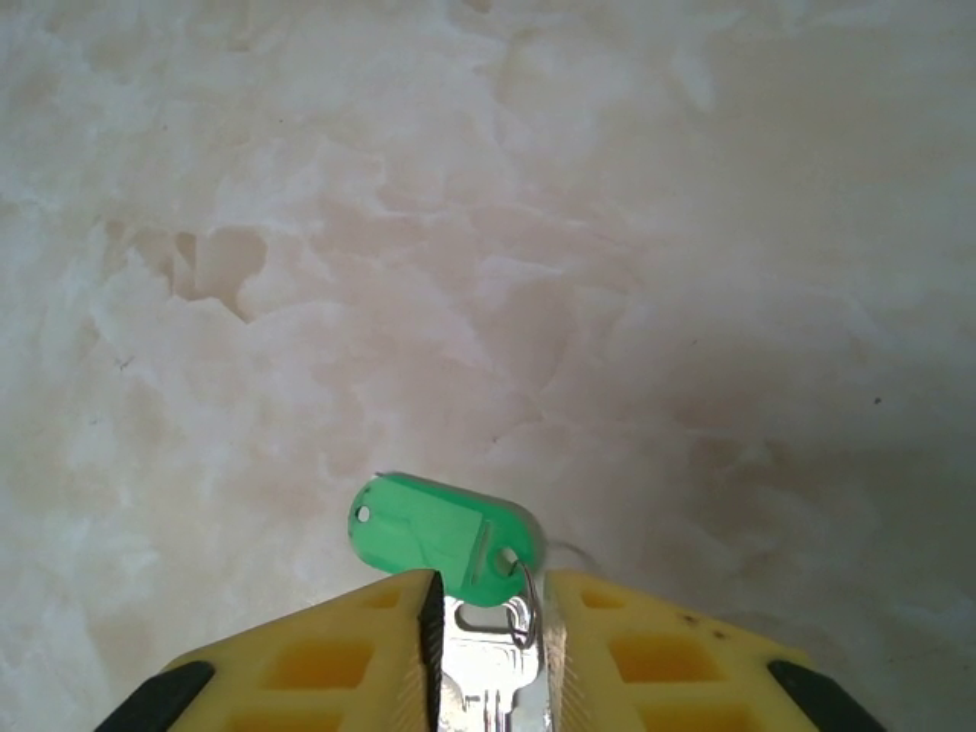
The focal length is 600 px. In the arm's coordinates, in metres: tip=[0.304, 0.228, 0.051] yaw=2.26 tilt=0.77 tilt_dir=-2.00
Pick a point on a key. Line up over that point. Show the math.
Key: at (446, 534)
Going straight down, the gripper lands at: (562, 573)
Error right in the image ≈ -0.026 m
Error up in the image ≈ 0.009 m
Image right, in the arm's axes = (cos(yaw), sin(yaw)) = (cos(2.26), sin(2.26)) = (-0.636, 0.772)
Image up, in the arm's axes = (-sin(yaw), cos(yaw)) = (-0.772, -0.636)
Move = error right × image right + error up × image up = -0.026 × (-0.636, 0.772) + 0.009 × (-0.772, -0.636) = (0.010, -0.026) m
New position = tip + move = (0.304, 0.228) + (0.010, -0.026) = (0.314, 0.202) m
Distance to move = √(0.010² + (-0.026)²) = 0.028 m
Lined up before the move (within 0.02 m)? 0.028 ≥ 0.02, so no
